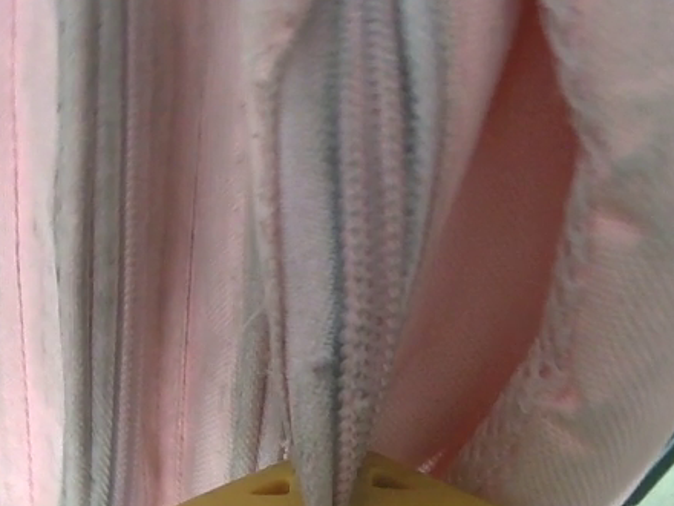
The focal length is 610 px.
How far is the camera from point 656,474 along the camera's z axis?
16.4cm

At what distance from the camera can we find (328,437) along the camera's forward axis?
0.077 metres

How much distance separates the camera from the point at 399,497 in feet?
0.249

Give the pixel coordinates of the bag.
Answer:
(118, 210)

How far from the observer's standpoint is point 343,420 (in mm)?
77

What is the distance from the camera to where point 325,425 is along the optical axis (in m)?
0.077
